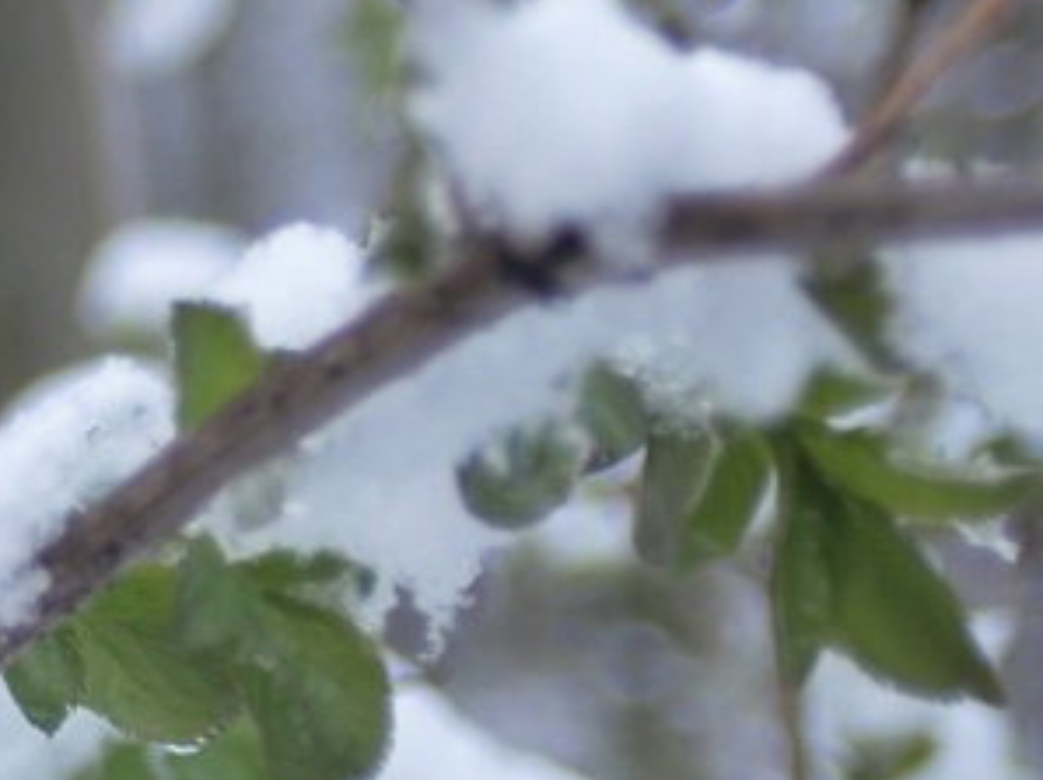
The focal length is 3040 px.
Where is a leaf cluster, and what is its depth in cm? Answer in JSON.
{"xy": [215, 708], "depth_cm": 40.5}
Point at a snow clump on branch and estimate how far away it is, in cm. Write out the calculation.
Position in the image: (600, 113)
Endpoints: (421, 82), (838, 148)
Size in the image = √((838 - 421)² + (148 - 82)²) = 422 px
Real size ≈ 4.6 cm
Depth = focal length × real size / size in the image = 3040 × 4.6 / 422 = 33.1 cm
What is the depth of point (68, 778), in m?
0.570
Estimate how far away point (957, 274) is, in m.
0.357
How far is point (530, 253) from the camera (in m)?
0.318
